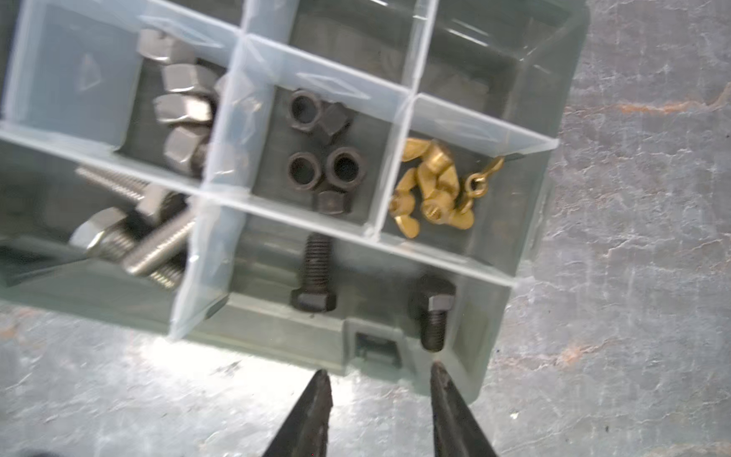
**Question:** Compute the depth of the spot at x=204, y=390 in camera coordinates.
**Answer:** Approx. 18.1 cm.

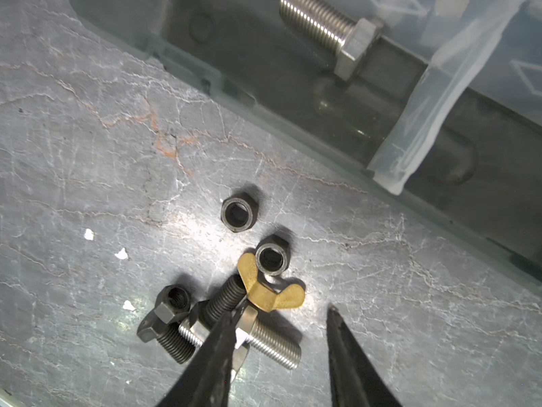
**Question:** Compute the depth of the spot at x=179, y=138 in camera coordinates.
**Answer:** Approx. 14.9 cm.

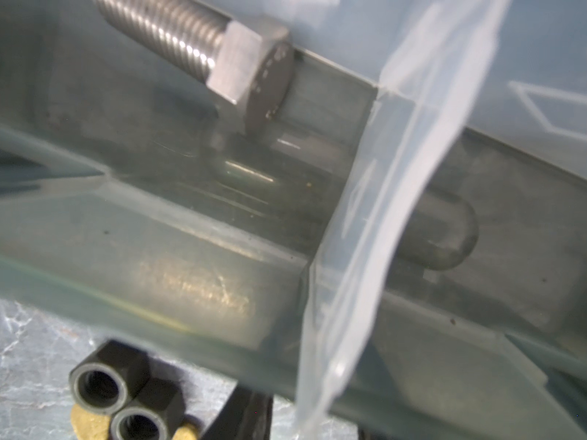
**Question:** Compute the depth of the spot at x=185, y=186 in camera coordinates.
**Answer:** Approx. 8.6 cm.

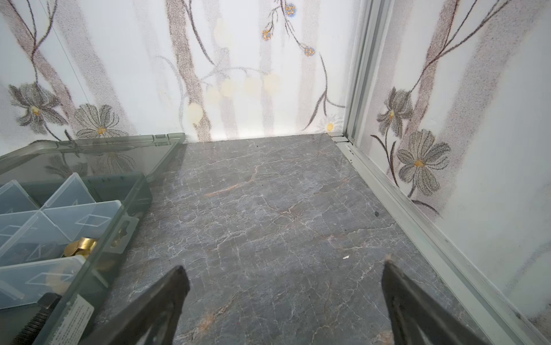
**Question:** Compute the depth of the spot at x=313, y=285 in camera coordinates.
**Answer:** Approx. 20.8 cm.

